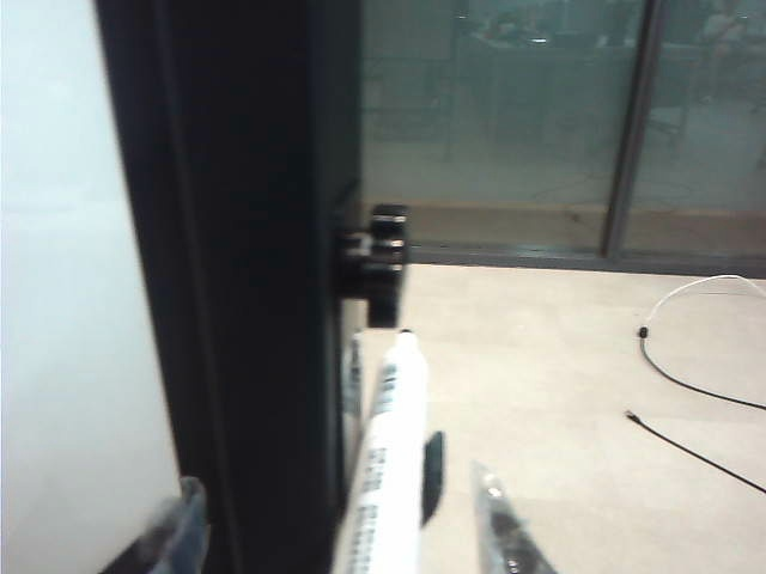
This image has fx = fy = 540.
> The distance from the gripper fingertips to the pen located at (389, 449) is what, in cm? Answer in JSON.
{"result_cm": 2.2}
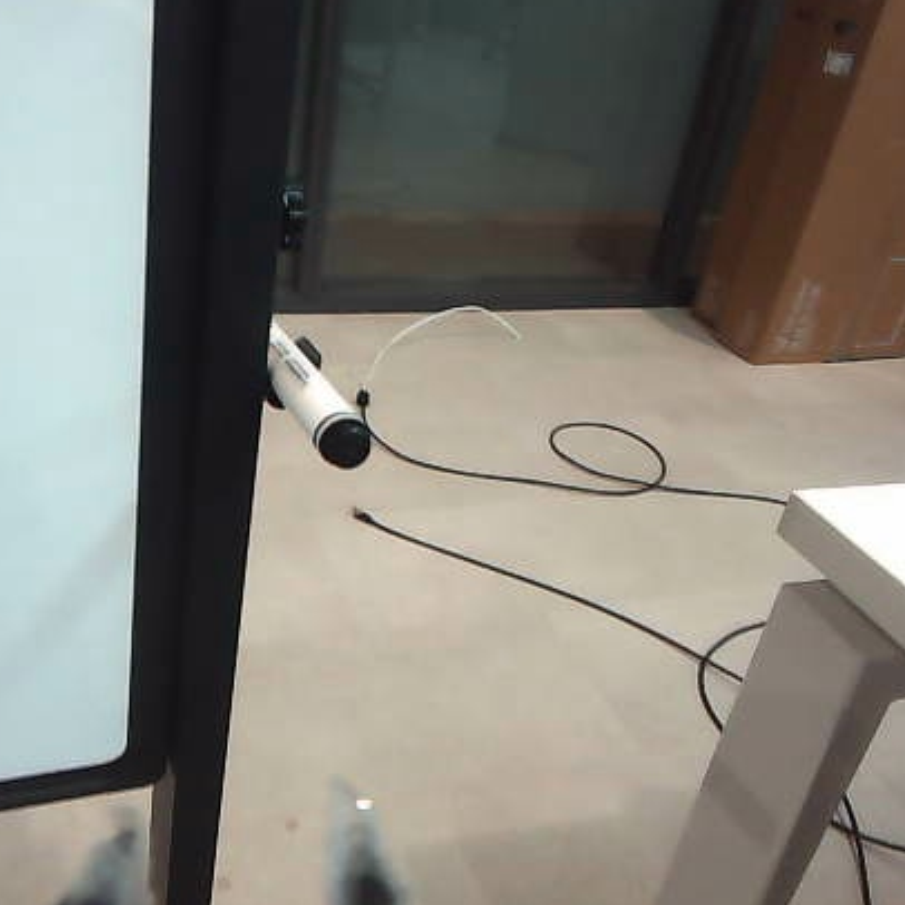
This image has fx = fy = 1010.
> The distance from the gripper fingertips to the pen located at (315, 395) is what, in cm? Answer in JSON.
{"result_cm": 20.2}
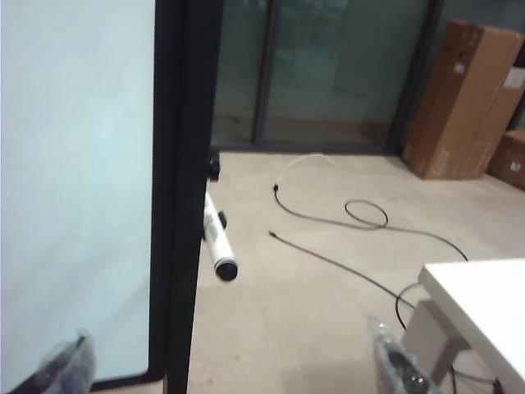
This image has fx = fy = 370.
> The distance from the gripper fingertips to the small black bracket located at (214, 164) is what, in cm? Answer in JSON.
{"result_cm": 18.4}
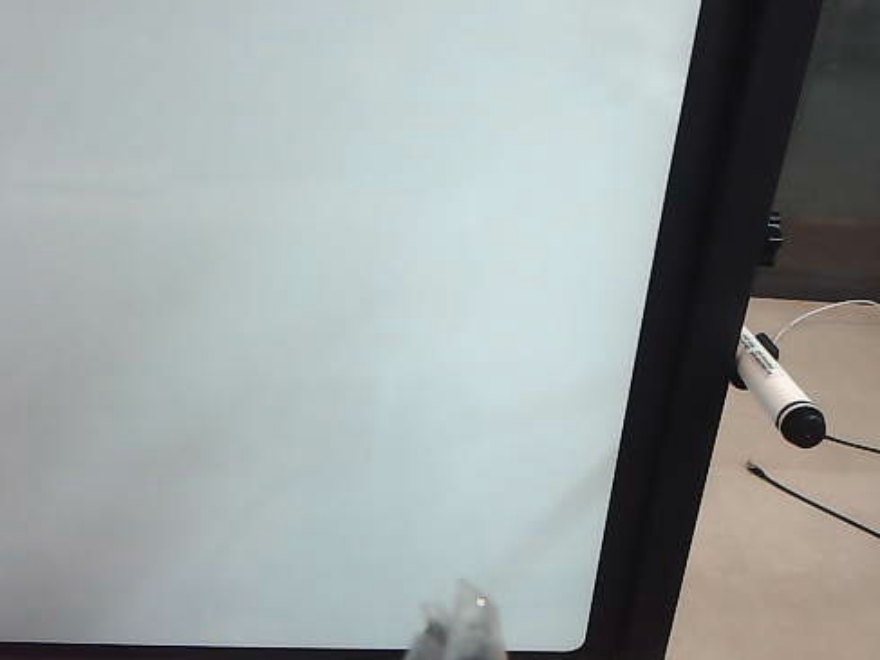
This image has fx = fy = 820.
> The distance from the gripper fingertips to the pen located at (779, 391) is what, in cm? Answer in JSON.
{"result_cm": 21.8}
